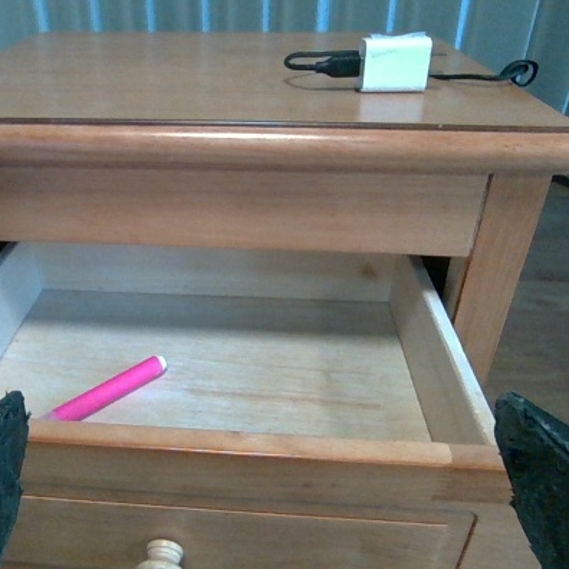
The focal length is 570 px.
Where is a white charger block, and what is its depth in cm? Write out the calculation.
Position in the image: (395, 62)
Edge pixels: (362, 62), (428, 62)
Size in the image = 428 − 362 = 66 px
True size ≈ 4.7 cm
Distance = focal length × true size ÷ size in the image = 570 × 4.7 ÷ 66 = 40.6 cm
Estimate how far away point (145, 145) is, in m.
0.360
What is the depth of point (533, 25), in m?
1.403
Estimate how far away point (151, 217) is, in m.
0.397
